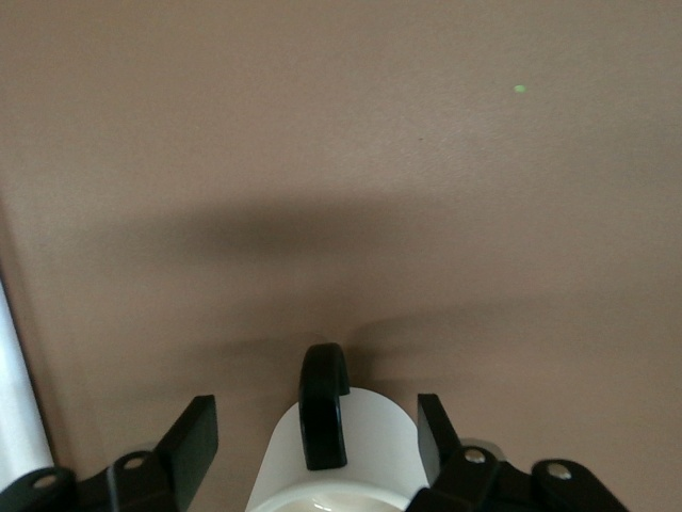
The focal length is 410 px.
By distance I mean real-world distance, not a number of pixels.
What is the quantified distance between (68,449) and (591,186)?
0.330 metres

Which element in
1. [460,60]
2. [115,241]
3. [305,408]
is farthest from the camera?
[115,241]

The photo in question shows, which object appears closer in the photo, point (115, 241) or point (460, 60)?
point (460, 60)

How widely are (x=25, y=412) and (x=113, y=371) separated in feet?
0.200

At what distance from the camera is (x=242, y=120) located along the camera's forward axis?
20.8 cm

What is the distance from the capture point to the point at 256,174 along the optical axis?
0.698 ft

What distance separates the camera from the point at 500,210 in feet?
0.688

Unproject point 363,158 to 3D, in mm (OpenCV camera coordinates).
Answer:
(10, -50, 209)

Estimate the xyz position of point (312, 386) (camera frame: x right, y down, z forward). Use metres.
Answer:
(-0.012, 0.049, 0.158)

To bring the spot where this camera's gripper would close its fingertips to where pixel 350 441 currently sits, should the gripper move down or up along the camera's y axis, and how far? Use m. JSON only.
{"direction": "down", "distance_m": 0.020}

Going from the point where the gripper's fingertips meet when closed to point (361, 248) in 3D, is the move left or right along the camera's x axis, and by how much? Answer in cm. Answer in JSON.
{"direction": "right", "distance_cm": 2.0}

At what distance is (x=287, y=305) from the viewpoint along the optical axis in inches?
8.82

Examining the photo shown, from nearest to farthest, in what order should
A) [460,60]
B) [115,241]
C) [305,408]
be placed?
[305,408], [460,60], [115,241]

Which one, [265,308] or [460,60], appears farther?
[265,308]

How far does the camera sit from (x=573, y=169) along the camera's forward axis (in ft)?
0.671

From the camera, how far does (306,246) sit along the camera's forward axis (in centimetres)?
21.8

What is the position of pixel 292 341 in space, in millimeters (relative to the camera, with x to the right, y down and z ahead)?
(-28, 46, 227)

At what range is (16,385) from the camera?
23.8cm

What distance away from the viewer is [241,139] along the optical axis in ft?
0.689

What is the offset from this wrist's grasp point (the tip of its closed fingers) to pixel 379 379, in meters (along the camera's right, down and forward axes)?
(0.031, 0.008, 0.065)

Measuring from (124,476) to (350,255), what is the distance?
0.141 meters

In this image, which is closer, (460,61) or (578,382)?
(460,61)

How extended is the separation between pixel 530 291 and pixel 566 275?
0.020 metres

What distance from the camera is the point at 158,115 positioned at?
0.689ft

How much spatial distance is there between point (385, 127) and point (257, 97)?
0.066m

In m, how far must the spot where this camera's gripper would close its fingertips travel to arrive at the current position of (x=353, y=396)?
0.057
